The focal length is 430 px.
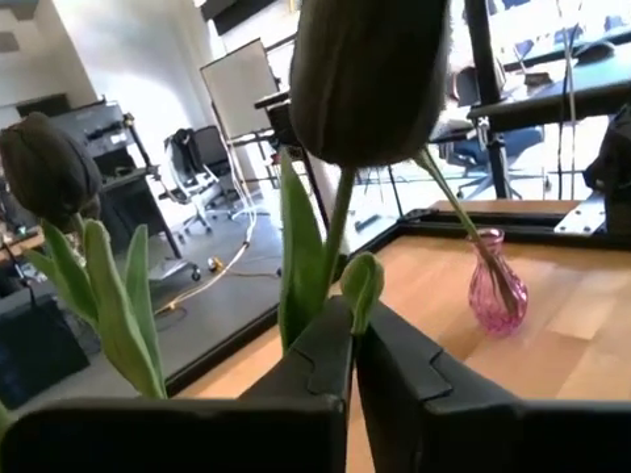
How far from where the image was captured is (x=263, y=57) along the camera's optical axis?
4.222m

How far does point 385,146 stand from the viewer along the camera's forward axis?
0.260ft

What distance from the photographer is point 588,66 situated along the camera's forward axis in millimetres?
1045

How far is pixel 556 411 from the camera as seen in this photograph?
0.114 feet

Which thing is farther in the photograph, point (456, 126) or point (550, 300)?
point (456, 126)

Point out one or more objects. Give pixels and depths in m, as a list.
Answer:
- black flower (368, 79): 0.074 m

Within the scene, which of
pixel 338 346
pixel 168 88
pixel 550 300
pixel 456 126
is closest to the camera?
pixel 338 346

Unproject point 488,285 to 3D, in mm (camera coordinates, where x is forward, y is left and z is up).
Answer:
(457, -186, -53)

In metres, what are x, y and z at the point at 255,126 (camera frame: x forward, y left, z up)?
(4.633, 0.651, 1.191)

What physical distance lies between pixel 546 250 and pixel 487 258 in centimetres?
21.4

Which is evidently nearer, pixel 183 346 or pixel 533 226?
pixel 533 226

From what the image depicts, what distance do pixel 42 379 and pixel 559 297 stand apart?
2885 millimetres

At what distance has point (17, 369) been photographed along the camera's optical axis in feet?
7.948

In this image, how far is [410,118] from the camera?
0.077 metres

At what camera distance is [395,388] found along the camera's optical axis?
2.70 inches

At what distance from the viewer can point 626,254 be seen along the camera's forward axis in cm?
53.4

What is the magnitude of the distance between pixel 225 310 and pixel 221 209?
97.77 inches

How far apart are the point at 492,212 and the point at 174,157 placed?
4292 millimetres
